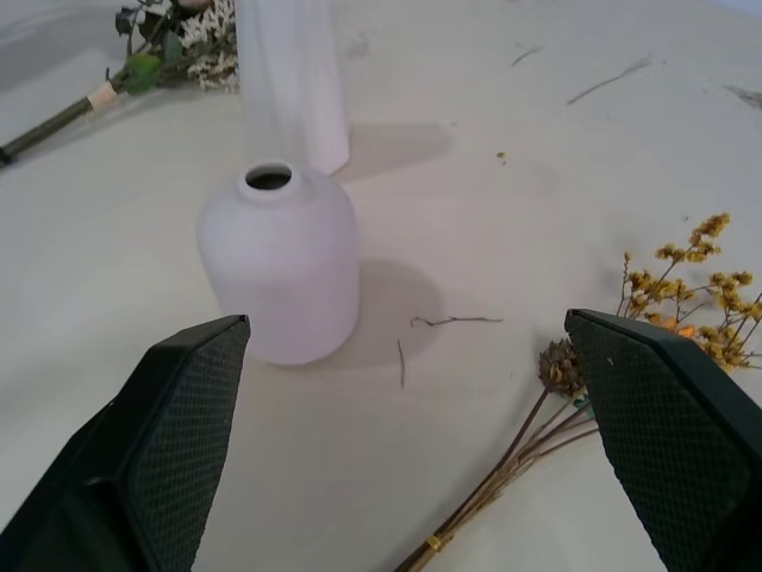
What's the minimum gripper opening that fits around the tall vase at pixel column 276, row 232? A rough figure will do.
7 cm
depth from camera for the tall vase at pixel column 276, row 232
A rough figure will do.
19 cm
